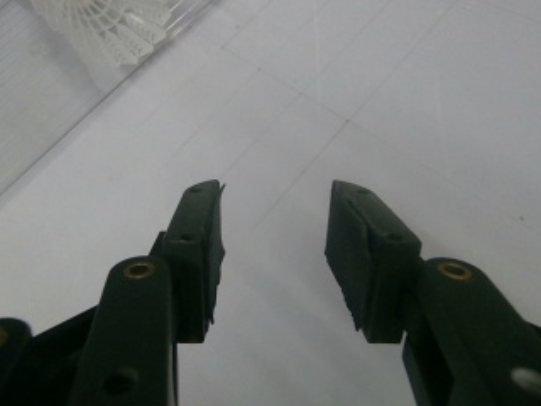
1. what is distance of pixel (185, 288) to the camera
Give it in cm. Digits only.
7.7
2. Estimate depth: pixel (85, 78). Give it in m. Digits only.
0.222
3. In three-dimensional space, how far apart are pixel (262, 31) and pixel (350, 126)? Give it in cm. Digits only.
8.4
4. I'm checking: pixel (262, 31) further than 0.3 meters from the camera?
No.
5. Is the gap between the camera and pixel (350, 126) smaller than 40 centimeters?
Yes.
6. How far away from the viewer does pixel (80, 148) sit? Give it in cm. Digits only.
20.3
